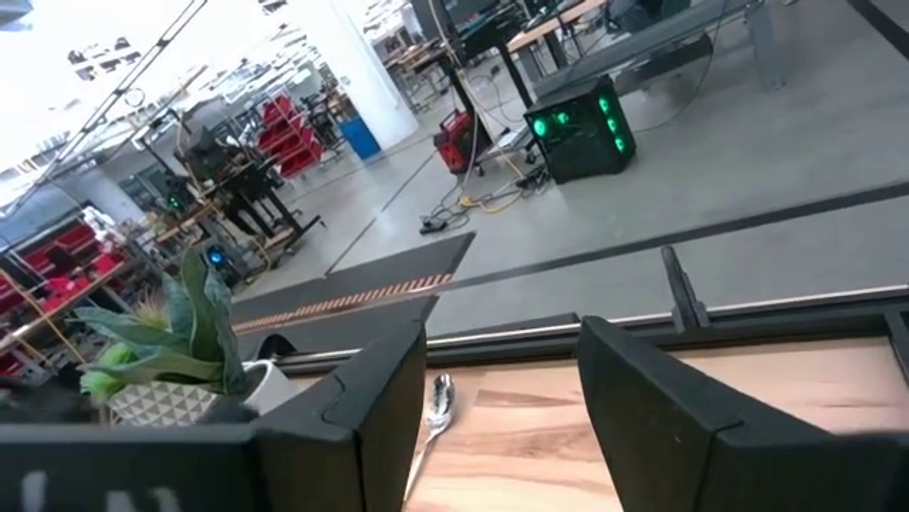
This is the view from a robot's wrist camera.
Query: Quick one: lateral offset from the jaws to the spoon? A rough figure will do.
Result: left: 0.03 meters
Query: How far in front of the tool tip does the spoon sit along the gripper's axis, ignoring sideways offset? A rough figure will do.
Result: 0.25 meters
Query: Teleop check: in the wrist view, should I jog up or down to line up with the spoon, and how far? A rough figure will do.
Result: down: 0.22 meters
